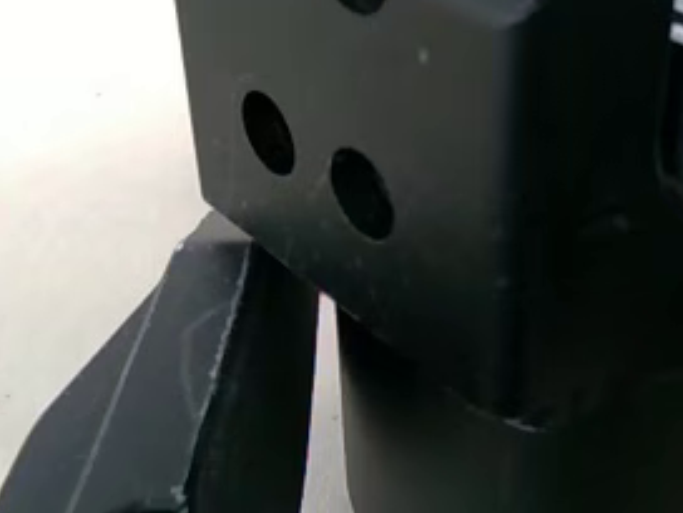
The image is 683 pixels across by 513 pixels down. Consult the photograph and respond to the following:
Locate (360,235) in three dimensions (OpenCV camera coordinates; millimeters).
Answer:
(1, -2, 64)

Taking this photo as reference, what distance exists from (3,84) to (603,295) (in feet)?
0.444

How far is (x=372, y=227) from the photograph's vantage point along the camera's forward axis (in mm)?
64

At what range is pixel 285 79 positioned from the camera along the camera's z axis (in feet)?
0.211

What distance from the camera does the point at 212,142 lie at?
7.4 cm

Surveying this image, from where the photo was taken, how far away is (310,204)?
6.7 cm

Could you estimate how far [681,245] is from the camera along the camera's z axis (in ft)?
0.194

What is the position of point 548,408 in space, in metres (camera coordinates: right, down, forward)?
(0.013, 0.009, 0.062)

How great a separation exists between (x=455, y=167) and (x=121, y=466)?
0.028 m

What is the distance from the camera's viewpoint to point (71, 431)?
6.8cm

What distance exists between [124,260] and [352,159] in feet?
0.253

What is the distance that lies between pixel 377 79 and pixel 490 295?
14mm

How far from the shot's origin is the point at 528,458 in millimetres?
73

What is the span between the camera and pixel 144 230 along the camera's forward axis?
14.0 centimetres

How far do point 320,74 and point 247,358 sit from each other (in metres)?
0.021

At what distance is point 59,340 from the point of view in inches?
4.92

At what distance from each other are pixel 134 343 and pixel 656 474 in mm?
38

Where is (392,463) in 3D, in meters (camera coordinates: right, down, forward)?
(0.005, 0.017, 0.085)
